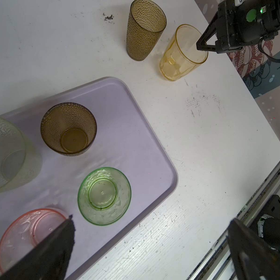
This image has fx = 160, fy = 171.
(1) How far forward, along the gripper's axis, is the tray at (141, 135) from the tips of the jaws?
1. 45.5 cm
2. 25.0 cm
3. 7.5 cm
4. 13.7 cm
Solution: 2
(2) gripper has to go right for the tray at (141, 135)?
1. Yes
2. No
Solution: 2
